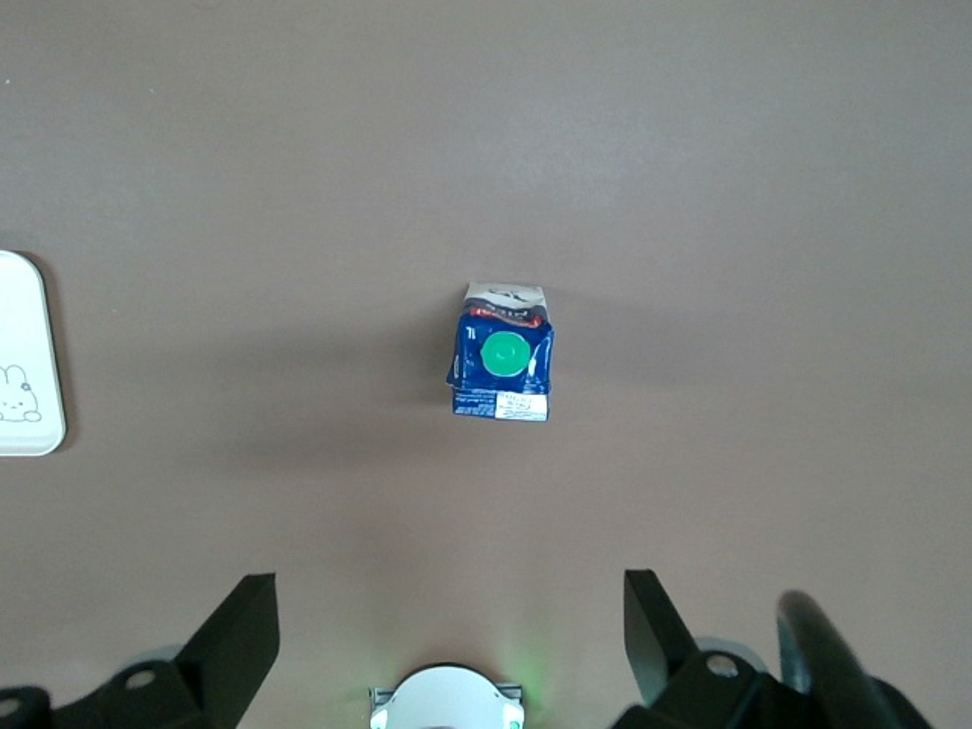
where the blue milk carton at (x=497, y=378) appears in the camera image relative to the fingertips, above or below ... above
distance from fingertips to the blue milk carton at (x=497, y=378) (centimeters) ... 26.5
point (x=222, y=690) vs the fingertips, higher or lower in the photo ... lower
